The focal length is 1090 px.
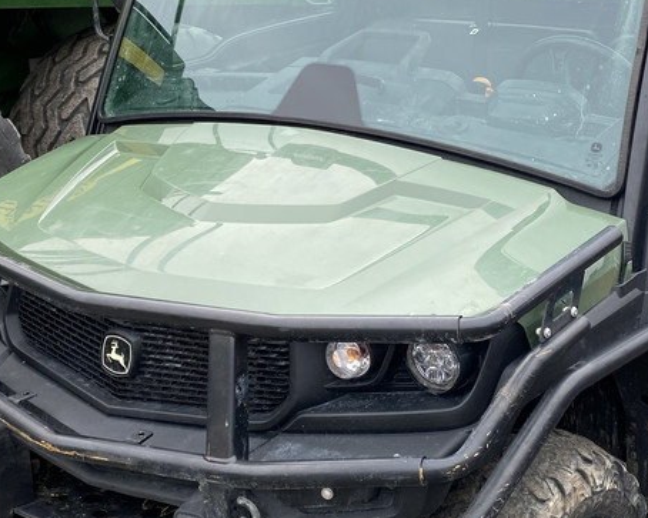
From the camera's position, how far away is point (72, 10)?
5254 mm

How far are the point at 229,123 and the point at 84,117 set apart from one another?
8.11 feet

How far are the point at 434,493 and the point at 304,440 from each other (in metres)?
0.28

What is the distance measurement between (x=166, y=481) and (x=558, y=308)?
0.89 m

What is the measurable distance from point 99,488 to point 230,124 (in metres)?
0.97

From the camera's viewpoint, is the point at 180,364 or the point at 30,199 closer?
the point at 180,364

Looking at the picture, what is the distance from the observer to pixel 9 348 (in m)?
2.71

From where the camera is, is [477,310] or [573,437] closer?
[477,310]

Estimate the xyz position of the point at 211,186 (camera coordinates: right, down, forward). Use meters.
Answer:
(-0.25, -0.17, 2.54)

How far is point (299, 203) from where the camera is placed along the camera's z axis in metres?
2.39

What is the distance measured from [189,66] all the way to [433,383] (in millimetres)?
1393

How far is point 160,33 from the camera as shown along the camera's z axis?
323cm

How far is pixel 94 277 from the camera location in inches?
89.5

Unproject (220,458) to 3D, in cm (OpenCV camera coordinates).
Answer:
(-19, 38, 212)

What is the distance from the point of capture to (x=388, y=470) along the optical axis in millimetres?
2036

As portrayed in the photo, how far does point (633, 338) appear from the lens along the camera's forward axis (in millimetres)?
2361

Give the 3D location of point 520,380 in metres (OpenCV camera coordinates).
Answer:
(0.37, 0.23, 2.06)

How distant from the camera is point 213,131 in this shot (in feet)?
9.44

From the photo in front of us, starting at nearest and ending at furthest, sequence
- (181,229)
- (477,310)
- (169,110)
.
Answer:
(477,310)
(181,229)
(169,110)

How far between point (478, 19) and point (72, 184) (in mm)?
1097

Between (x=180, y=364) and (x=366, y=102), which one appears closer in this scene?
(x=180, y=364)

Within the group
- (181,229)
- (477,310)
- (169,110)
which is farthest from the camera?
(169,110)

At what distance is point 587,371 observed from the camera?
7.20 ft
